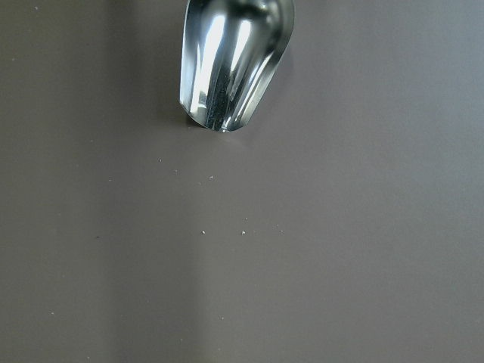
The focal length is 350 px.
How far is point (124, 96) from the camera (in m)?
0.350
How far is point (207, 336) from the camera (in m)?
0.347
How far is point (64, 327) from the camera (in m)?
0.350
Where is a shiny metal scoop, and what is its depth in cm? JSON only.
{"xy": [236, 39], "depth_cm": 32.2}
